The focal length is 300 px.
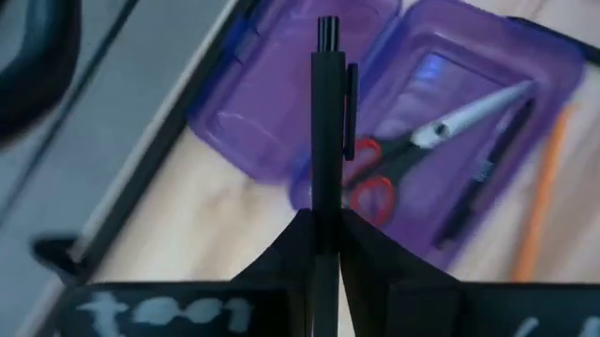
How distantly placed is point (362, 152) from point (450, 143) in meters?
0.072

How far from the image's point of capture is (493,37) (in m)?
0.238

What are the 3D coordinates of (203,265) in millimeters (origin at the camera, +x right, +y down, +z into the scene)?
(-97, 92, 298)

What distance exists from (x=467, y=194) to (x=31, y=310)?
1.536 ft

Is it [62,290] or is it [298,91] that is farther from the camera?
[62,290]

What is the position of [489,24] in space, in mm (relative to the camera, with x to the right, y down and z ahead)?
(145, -114, 233)

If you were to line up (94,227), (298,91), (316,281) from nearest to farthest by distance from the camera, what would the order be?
(316,281)
(298,91)
(94,227)

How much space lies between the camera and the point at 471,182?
9.57 inches

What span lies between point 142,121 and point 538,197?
1.266 ft

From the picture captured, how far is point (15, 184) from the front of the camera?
1.263 ft

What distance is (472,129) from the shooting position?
0.248 metres

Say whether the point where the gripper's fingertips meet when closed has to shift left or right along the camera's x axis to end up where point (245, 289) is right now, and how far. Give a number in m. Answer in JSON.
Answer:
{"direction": "left", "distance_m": 0.017}

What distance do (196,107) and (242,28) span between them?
92 millimetres

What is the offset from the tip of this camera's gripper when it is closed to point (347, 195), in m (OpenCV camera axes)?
(0.029, 0.001, 0.156)

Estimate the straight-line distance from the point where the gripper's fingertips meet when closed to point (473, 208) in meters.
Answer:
0.179

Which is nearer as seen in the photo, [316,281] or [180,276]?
[316,281]

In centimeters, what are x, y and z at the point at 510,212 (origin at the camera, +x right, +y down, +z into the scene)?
(16.2, 3.2, 23.4)

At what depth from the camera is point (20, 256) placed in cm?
35.8

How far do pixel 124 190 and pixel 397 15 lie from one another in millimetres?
323

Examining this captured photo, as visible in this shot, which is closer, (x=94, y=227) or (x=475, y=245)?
(x=475, y=245)

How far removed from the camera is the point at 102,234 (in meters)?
0.324

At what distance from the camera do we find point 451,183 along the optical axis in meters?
0.247

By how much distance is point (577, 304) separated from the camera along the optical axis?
37 mm

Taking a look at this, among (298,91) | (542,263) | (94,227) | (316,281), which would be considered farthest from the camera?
(94,227)

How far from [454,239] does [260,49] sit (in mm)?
257

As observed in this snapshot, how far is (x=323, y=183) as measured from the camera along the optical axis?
9.1 cm

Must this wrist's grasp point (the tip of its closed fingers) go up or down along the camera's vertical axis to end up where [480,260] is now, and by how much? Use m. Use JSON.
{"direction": "down", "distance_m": 0.050}
